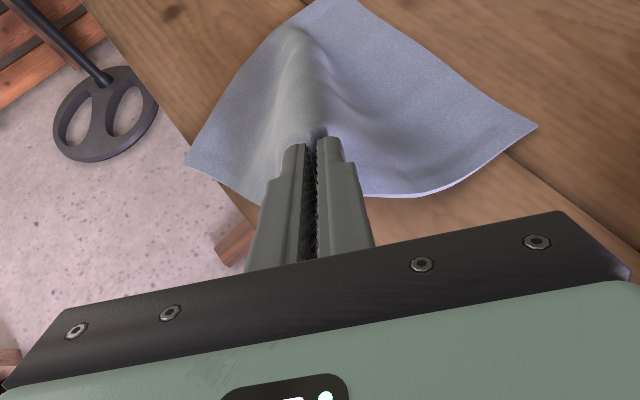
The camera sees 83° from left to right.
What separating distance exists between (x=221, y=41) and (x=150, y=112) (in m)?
1.153

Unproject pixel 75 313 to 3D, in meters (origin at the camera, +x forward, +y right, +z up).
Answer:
(0.081, -0.054, -0.025)

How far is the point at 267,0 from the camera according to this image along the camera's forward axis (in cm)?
38.6

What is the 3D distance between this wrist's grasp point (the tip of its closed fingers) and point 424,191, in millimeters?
80

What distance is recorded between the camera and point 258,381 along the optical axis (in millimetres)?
54

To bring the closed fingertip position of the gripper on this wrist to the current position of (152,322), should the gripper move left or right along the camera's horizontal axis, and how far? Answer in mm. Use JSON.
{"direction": "left", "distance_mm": 32}

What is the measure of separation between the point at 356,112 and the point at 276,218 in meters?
0.164

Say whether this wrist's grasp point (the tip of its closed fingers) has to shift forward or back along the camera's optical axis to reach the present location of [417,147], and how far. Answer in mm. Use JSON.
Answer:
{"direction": "forward", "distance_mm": 82}

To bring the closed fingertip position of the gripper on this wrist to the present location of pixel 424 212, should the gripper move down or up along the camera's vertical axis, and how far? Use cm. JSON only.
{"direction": "down", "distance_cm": 2.8}

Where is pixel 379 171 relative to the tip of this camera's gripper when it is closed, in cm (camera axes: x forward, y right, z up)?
(2.3, 3.5, -0.3)

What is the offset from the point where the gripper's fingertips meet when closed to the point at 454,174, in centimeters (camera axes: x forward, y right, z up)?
(6.8, 9.4, -0.1)

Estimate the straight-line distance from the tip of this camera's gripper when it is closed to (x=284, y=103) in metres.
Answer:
0.071

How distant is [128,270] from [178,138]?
1.613 ft

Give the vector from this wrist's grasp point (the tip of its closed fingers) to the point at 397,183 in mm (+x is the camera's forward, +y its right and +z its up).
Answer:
(29, 47, -9)

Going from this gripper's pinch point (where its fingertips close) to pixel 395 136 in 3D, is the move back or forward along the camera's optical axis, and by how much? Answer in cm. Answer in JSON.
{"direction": "forward", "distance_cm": 8.5}

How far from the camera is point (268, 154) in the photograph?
0.260m

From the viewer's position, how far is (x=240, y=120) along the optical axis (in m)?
0.322

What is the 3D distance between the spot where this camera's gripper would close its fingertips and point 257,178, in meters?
0.102

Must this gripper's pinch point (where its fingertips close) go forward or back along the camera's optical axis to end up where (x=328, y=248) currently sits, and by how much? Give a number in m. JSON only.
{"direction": "back", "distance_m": 0.086}

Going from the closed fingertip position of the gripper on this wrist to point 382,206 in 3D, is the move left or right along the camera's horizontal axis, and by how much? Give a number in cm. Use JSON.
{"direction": "right", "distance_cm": 4.8}
